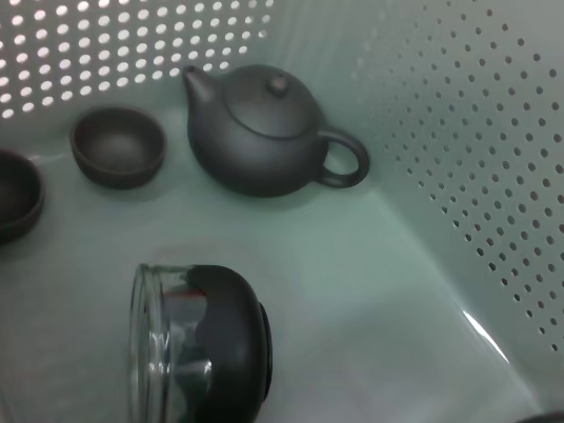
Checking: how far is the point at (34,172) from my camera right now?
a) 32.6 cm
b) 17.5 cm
a
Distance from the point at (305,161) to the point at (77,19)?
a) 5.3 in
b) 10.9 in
a
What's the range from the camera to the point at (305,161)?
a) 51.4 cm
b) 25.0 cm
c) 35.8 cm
c
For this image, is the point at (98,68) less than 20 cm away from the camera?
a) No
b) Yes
a
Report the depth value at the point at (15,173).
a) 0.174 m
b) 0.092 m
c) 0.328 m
c
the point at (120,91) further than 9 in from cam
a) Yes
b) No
a
